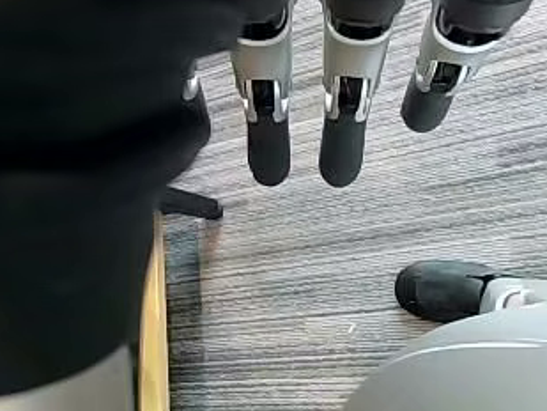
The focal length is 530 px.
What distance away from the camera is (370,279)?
595 mm

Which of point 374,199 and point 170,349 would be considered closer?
point 374,199

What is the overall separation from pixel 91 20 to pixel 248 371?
64.8 cm

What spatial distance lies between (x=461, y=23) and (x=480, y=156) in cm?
48.8

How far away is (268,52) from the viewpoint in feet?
0.469

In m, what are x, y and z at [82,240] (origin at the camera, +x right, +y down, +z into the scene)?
(-0.020, 0.004, 0.059)

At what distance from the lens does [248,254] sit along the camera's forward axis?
680mm

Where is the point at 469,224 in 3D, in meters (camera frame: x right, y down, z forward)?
(0.205, 0.019, 0.547)

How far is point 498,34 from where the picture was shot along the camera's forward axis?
0.345ft

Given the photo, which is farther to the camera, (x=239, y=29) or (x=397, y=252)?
(x=397, y=252)

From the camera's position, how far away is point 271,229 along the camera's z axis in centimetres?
66.7

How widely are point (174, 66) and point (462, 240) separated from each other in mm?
533

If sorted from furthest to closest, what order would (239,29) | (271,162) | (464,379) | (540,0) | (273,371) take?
(273,371) → (540,0) → (271,162) → (464,379) → (239,29)

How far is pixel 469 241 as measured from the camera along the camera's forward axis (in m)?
0.545

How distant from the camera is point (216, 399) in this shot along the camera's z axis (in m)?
0.680

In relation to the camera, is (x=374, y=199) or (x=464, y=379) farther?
(x=374, y=199)

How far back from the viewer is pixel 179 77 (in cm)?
6.5

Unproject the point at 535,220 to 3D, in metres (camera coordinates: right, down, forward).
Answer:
(0.260, 0.014, 0.515)

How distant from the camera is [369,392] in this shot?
141mm

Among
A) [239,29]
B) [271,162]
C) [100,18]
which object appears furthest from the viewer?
[271,162]

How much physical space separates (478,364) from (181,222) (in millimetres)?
635

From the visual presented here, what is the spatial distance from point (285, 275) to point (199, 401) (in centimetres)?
20.2

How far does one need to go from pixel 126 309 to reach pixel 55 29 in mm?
37
